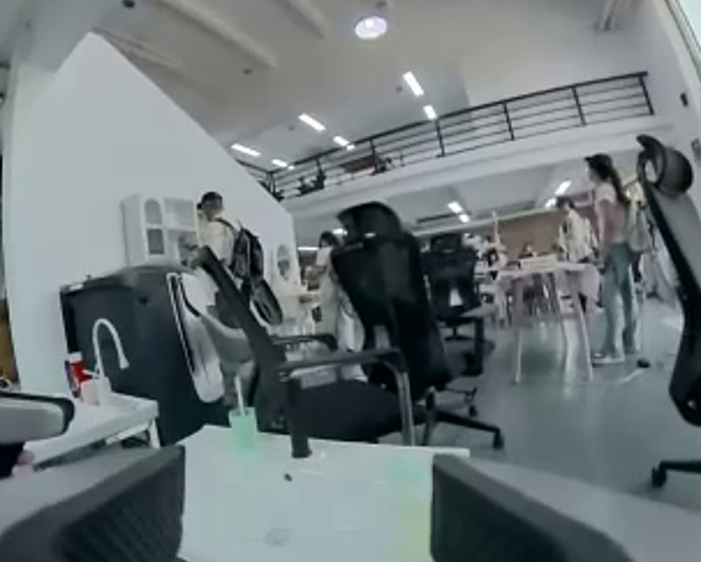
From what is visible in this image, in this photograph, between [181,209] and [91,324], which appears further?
[181,209]

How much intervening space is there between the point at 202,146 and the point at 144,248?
1.572 metres

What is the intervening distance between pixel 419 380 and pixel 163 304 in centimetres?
128.7

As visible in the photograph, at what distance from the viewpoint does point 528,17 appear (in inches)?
202.48

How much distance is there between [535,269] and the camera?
7.346ft

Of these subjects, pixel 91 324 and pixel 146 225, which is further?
pixel 146 225

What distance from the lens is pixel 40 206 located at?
1.429 metres

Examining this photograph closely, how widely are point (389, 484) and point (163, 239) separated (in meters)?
2.933

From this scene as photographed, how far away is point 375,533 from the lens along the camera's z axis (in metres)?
0.446

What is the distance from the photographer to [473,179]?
594.1 cm

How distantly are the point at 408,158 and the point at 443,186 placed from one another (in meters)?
0.938

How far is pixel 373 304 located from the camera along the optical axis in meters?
1.467

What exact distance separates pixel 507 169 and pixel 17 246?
645.1 cm

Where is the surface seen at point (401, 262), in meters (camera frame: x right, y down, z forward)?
(0.193, -0.069, 1.315)

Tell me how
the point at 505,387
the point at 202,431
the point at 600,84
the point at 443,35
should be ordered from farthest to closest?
the point at 443,35, the point at 600,84, the point at 505,387, the point at 202,431

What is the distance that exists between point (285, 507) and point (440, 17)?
7590 millimetres

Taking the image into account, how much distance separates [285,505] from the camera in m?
0.539

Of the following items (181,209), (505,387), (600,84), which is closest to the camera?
(505,387)

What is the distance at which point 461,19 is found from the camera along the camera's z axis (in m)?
5.522

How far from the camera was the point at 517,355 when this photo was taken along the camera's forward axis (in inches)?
90.17

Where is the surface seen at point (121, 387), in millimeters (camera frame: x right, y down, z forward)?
(-1107, 529, 1442)

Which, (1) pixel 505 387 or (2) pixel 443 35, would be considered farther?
(2) pixel 443 35

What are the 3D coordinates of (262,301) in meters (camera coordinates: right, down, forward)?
(-0.683, 0.165, 2.650)
